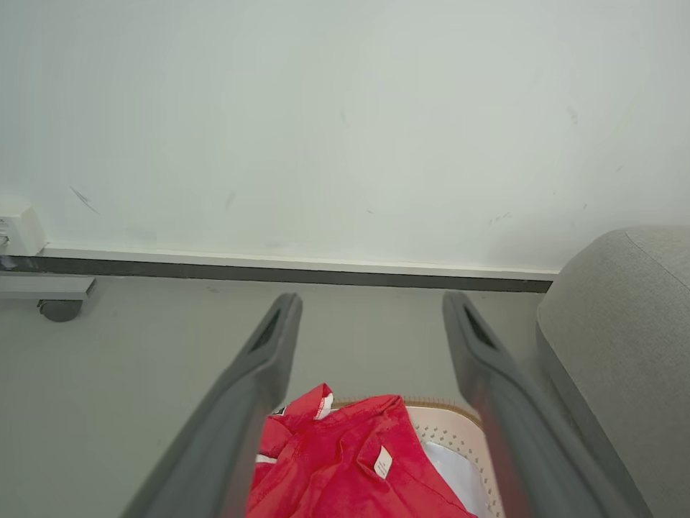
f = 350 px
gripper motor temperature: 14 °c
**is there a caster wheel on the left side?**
yes, there is

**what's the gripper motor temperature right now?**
14 °c

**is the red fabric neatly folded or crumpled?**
crumpled

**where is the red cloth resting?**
in the basket

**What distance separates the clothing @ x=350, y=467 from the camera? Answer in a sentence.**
The depth of the clothing @ x=350, y=467 is 403 millimeters.

